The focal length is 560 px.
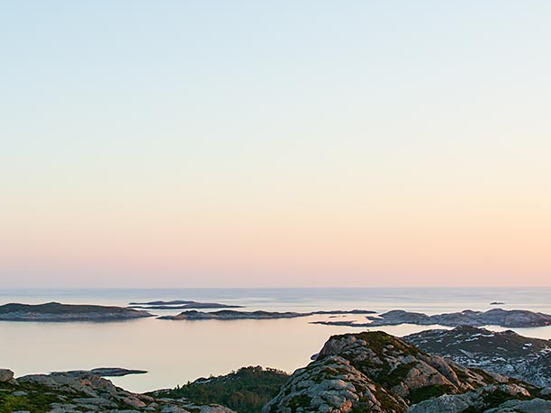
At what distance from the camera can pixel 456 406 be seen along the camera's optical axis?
5428cm

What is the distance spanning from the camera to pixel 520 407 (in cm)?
4963

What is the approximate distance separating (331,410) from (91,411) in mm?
31866

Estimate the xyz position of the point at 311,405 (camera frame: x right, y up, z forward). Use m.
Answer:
(3.82, -22.26, 61.58)

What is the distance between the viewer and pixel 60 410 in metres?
66.0

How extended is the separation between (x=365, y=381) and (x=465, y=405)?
16481mm

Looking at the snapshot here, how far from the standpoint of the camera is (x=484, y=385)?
79522 mm

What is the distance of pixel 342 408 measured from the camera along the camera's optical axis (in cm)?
6100

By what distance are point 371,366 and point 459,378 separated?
1242cm

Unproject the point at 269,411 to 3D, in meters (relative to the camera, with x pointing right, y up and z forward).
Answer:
(-0.81, -25.30, 67.34)

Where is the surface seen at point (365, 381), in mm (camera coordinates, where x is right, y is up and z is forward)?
(10791, -21766, 68987)

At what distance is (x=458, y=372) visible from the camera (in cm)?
7897

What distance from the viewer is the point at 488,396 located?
54356 mm

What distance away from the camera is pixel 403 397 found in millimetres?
70099

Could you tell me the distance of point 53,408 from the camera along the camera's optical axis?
67272 mm

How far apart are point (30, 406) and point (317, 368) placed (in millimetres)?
36650
